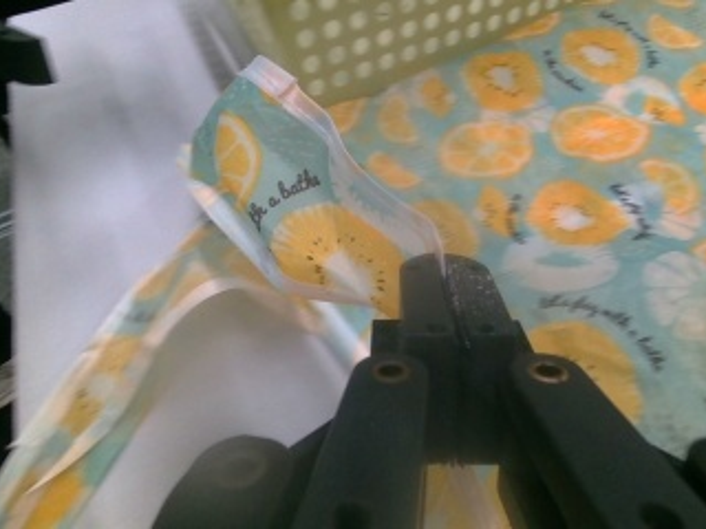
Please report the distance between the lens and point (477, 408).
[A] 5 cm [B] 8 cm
B

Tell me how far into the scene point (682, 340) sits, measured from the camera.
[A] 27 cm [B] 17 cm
B

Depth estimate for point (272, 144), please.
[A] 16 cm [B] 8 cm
A

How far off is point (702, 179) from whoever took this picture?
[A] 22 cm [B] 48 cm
A

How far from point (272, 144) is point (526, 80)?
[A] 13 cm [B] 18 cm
B

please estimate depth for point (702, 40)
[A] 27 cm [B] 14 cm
A

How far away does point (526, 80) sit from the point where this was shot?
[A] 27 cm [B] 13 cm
A

